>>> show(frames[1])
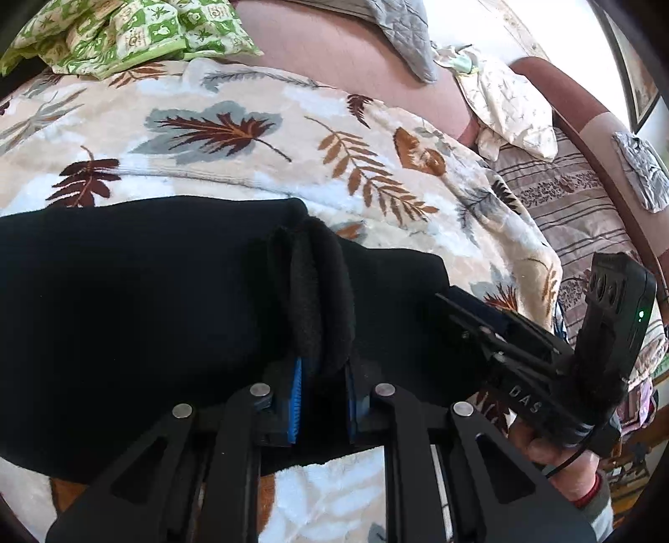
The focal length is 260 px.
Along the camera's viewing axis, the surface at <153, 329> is 91 millimetres out.
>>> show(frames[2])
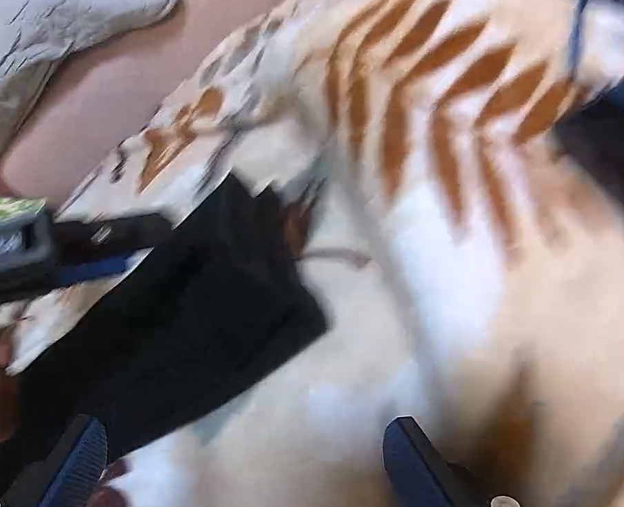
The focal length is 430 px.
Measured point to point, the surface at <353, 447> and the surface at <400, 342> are 39 millimetres apart.
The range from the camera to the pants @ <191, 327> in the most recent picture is 191 millimetres.
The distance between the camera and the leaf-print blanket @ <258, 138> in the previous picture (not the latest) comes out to 221 millimetres.
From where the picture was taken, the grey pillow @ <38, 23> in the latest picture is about 457 millimetres away.
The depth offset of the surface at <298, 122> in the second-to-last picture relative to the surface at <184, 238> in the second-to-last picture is 151 millimetres.
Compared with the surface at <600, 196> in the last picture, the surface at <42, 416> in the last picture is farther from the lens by 99 millimetres.
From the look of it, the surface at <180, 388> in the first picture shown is 88 millimetres from the camera.
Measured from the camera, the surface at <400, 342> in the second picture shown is 141 millimetres away.
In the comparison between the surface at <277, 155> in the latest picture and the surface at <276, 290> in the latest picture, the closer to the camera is the surface at <276, 290> in the latest picture.
